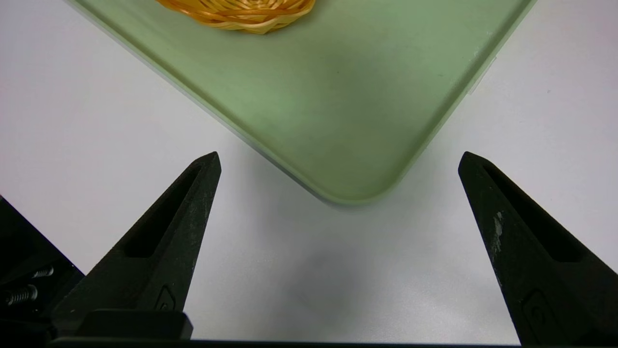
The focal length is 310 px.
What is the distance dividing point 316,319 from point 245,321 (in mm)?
44

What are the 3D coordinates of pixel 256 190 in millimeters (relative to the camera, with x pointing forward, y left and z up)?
(206, 36, -9)

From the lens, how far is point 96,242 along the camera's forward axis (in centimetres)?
21.2

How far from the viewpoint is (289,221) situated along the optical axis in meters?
0.201

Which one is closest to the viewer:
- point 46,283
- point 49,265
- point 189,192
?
point 189,192

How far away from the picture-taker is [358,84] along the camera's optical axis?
0.207m

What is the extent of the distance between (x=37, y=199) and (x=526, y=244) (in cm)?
28.7

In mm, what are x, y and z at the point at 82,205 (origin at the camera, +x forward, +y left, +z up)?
(217, 160, -21)

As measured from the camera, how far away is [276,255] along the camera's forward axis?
0.199 m

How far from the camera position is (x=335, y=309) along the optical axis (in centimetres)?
19.2

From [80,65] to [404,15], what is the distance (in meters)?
0.237

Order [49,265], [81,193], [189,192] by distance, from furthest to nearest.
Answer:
[49,265] > [81,193] > [189,192]

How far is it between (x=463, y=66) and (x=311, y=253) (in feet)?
0.510

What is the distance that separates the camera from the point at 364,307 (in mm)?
190

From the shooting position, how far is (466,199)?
0.193 meters

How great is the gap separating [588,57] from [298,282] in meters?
0.232

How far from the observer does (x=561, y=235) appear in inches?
2.98

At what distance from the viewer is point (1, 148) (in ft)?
0.751

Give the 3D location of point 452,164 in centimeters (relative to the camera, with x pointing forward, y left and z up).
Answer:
(19.6, -8.8, 0.8)

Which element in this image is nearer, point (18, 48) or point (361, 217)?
point (361, 217)

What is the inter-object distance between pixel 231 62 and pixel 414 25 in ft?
0.415

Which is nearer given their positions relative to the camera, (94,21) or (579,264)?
(579,264)

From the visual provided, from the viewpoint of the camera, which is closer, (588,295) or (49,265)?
(588,295)
